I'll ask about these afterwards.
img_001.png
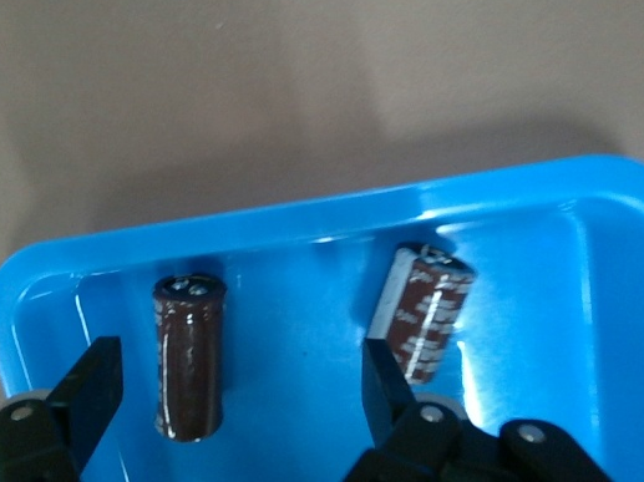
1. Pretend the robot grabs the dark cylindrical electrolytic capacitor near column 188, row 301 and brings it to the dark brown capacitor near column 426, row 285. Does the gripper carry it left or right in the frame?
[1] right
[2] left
1
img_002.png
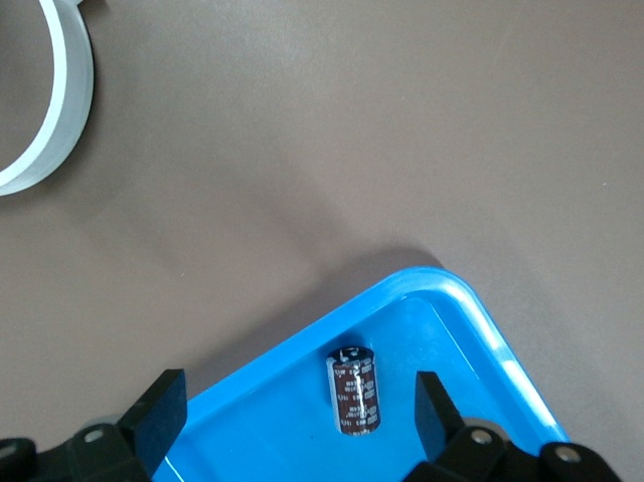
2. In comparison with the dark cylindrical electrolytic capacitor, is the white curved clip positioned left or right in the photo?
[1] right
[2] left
2
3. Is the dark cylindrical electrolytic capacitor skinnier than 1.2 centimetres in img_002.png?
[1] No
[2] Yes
1
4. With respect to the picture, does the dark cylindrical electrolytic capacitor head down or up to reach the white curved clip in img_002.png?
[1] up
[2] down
1
